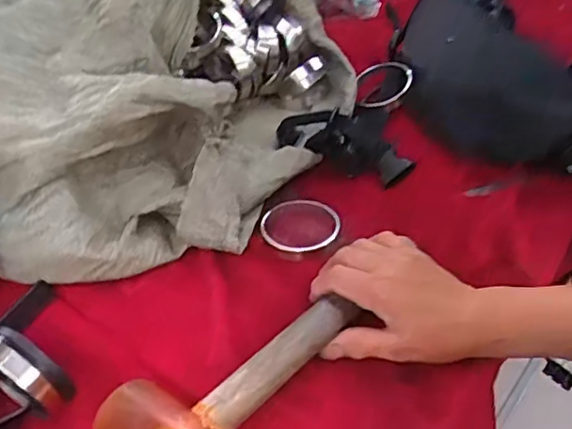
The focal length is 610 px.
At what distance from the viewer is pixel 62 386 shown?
0.42m

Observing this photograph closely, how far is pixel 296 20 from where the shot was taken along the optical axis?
70.5 cm

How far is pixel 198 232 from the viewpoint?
1.746 ft

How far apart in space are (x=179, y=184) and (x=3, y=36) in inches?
10.22

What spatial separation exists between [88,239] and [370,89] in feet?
1.30

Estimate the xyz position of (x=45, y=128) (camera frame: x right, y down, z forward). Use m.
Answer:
(-0.198, -0.071, 0.508)

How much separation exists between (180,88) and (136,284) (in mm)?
174

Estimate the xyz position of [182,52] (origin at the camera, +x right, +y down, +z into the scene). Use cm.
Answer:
(-10.9, -17.2, 65.1)

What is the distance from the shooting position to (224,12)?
2.304 ft

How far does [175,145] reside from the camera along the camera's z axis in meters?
0.61

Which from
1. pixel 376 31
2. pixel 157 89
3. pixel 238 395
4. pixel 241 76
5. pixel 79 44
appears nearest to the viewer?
pixel 238 395

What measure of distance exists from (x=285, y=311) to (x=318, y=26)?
0.36 metres

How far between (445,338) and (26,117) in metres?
0.39

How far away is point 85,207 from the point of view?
52.4 cm

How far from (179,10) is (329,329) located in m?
0.38

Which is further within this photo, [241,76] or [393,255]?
[241,76]

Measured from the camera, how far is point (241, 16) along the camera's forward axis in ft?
2.27

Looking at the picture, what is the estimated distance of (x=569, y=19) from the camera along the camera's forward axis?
876mm

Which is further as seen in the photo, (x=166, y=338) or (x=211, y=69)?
(x=211, y=69)

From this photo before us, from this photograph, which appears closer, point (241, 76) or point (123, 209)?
point (123, 209)

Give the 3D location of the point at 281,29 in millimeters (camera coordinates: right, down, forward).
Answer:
(-5, -214, 711)

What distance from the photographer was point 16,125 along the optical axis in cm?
51.2

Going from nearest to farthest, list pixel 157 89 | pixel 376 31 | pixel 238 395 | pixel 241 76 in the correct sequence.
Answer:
1. pixel 238 395
2. pixel 157 89
3. pixel 241 76
4. pixel 376 31
